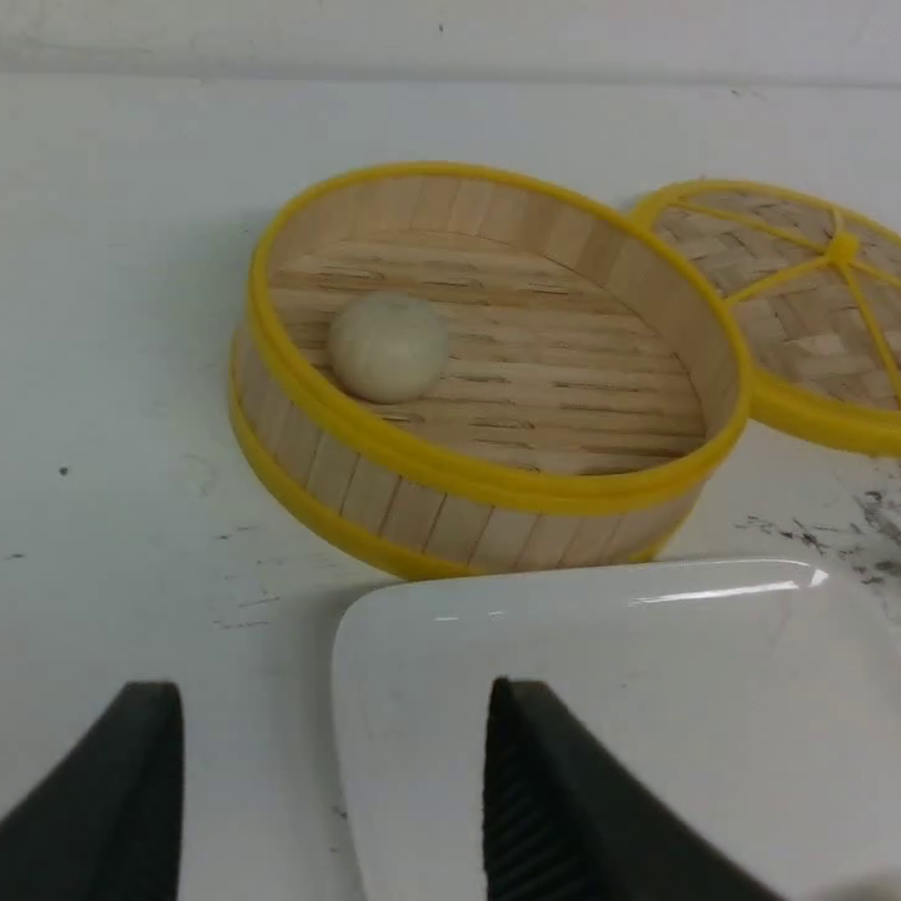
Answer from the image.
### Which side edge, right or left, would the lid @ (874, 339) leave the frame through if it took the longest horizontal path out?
Left.

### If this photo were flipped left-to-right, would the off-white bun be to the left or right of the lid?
Right.

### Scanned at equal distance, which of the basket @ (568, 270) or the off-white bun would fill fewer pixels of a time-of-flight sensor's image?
The off-white bun.

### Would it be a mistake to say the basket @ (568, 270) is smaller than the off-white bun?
Yes.

